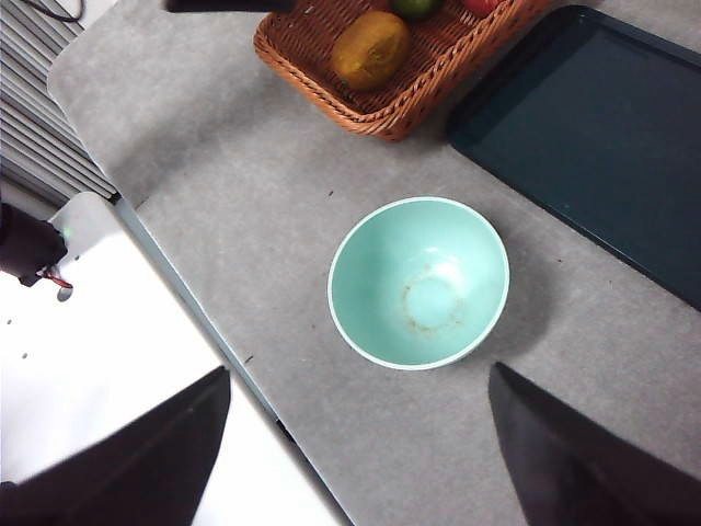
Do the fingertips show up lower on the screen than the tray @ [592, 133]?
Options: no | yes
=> yes
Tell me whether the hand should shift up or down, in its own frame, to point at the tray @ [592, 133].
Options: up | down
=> up
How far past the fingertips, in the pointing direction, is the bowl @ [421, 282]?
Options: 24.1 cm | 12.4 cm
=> 24.1 cm
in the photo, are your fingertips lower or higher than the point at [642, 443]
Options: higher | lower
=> higher
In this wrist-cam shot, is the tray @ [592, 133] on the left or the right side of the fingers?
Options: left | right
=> right
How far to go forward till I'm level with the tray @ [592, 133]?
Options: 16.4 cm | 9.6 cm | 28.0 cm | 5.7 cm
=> 28.0 cm
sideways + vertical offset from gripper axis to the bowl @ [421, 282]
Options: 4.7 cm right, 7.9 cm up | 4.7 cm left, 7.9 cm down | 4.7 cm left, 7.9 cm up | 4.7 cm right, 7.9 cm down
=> 4.7 cm right, 7.9 cm down
